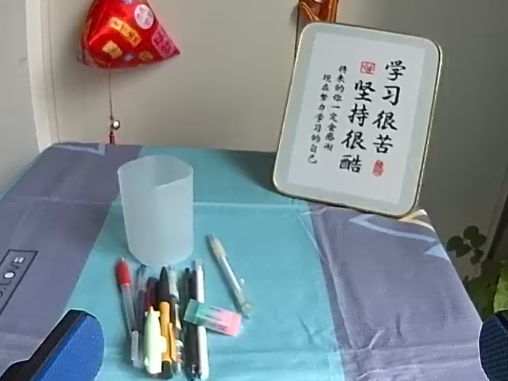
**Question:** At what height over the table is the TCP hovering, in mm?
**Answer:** 202 millimetres

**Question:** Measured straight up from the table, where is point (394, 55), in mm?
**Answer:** 193 millimetres

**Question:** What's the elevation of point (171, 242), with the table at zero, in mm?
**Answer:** 26 millimetres

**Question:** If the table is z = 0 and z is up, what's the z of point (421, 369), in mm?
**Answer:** 0 millimetres

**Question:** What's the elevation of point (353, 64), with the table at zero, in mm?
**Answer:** 173 millimetres

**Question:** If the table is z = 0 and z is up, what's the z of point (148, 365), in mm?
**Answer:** 20 millimetres

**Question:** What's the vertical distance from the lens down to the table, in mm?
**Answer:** 292 millimetres

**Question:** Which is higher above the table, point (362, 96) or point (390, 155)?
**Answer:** Point (362, 96)

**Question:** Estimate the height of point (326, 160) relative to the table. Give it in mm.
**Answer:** 53 millimetres

